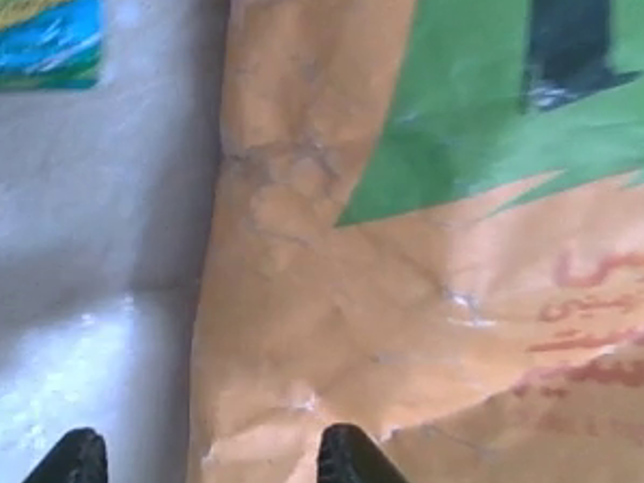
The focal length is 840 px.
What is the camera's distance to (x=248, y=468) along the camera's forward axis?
0.117 m

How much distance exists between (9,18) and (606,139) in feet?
0.247

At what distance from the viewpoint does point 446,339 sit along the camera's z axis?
12.0cm

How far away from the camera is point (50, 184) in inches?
4.00

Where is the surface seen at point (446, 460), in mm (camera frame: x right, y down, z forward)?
(18, 33, 132)

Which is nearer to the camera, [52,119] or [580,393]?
[52,119]

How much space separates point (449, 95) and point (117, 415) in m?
0.063

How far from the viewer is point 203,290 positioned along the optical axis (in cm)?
11.4

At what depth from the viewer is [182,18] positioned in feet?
0.340

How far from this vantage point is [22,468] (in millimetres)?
113

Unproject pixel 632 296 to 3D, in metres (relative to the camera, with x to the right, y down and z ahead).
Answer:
(0.044, 0.008, 0.130)

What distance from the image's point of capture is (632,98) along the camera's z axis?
4.33 inches

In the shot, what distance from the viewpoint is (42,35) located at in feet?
0.250

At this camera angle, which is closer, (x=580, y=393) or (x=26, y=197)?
(x=26, y=197)

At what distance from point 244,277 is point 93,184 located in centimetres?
2.3

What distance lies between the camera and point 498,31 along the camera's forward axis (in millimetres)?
102

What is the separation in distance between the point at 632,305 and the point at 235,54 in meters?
0.070

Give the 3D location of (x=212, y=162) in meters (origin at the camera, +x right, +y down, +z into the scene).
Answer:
(-0.015, -0.011, 0.114)

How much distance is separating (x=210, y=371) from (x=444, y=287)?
0.033 meters

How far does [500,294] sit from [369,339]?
0.062 feet
